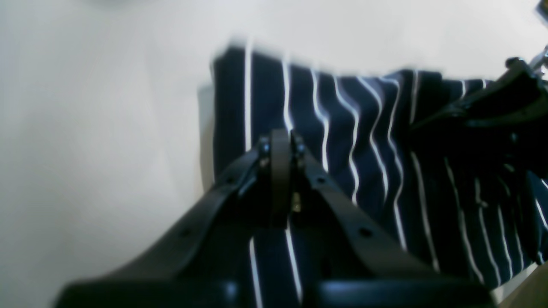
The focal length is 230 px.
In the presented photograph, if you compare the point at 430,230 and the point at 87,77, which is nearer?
the point at 87,77

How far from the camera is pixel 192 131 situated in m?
0.162

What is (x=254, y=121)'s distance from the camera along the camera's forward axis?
0.527 ft

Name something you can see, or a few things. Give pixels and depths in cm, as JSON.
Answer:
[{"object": "t-shirt", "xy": [350, 128], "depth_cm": 18.2}]

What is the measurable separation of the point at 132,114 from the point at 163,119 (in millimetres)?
19

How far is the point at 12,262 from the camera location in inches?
5.00

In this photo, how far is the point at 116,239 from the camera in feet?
0.467

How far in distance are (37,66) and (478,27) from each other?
1.379 feet

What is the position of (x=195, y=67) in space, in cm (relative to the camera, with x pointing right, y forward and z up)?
(-6.0, 16.8, 6.4)

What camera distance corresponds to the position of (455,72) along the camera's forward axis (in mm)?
248

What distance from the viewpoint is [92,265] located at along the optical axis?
0.451ft

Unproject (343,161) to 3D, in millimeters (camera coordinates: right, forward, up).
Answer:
(50, 179, -4)

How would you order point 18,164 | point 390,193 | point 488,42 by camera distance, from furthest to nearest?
point 488,42, point 390,193, point 18,164

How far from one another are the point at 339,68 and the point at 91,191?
0.666 feet

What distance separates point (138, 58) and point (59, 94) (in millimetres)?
52

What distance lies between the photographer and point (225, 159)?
6.33 inches

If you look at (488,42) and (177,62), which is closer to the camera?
(177,62)

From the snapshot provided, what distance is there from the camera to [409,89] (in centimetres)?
21.3
